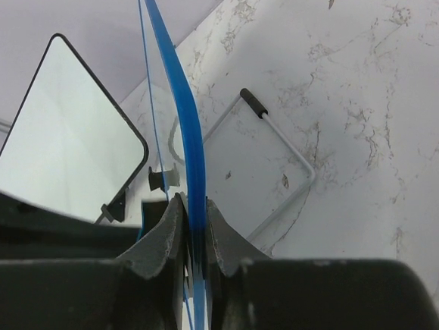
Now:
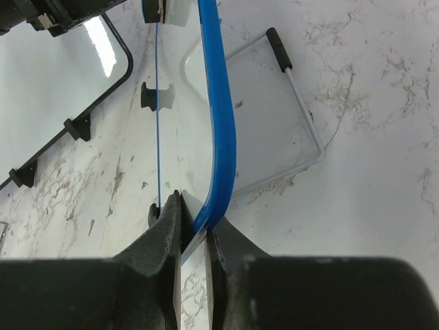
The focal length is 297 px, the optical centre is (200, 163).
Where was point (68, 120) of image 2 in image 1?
[104, 205]
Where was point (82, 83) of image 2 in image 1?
[112, 171]
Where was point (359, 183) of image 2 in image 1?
[333, 249]
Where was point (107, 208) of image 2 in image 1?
hidden
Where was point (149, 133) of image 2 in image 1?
hidden
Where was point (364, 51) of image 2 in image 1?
[327, 107]
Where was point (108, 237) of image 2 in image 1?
hidden
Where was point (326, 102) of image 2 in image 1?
[298, 164]
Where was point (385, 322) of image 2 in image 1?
on the gripper
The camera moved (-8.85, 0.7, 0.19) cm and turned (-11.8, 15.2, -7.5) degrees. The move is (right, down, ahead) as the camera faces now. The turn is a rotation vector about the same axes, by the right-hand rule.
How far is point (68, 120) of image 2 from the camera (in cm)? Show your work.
Same point in image 1: (104, 205)
Lens distortion: small
With the camera's turn undone = (104, 205) rotated by (11.8, -15.2, 7.5) degrees = (6, 125)
Shift in x = 6 − 68 = -62 px
Pixels from centre = 6 − 200 = -194 px
Depth = (focal length × move right − pixels from centre × move ahead) ÷ shift = (297 × (-8.85) − (-194) × 0.19) ÷ (-62) = (-2628.45 − (-36.86)) ÷ (-62) = -2591.59 ÷ (-62) = 41.8 cm
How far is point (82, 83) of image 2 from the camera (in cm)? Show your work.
Same point in image 1: (112, 171)
Lens distortion: small
With the camera's turn undone = (112, 171) rotated by (11.8, -15.2, 7.5) degrees = (17, 87)
Shift in x = 17 − 82 = -65 px
Pixels from centre = 17 − 200 = -183 px
Depth = (focal length × move right − pixels from centre × move ahead) ÷ shift = (297 × (-8.85) − (-183) × 0.19) ÷ (-65) = (-2628.45 − (-34.77)) ÷ (-65) = -2593.68 ÷ (-65) = 39.9 cm
